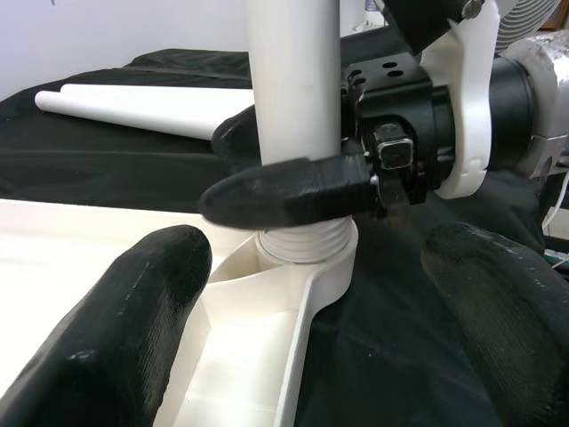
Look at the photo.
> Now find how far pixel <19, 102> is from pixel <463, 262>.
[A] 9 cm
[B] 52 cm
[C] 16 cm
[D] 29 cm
[B] 52 cm
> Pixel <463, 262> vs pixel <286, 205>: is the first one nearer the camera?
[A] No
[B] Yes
[B] Yes
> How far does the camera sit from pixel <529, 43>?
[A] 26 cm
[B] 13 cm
[B] 13 cm
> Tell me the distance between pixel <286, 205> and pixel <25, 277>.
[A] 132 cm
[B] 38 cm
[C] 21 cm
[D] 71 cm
[C] 21 cm
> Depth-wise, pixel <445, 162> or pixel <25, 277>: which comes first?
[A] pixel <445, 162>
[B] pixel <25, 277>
[A] pixel <445, 162>
